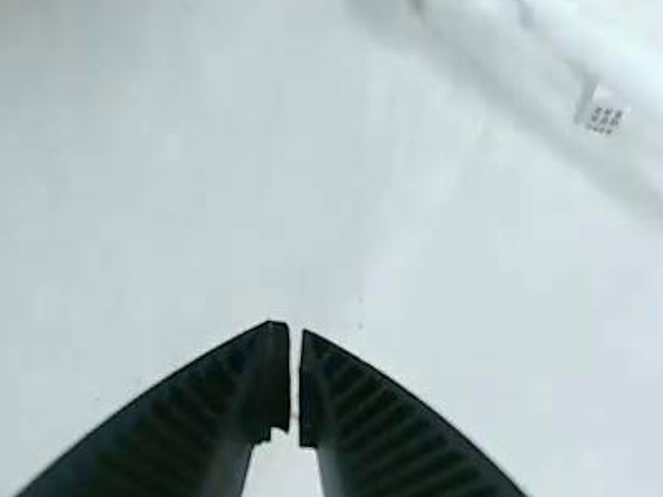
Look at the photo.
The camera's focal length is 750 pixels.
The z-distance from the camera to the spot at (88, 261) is 224 millimetres.
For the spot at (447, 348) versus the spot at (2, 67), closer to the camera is the spot at (2, 67).
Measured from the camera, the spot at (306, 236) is 237 millimetres away.
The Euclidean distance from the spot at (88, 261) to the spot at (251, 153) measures 58 millimetres.
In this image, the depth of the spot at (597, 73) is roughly 221 millimetres.
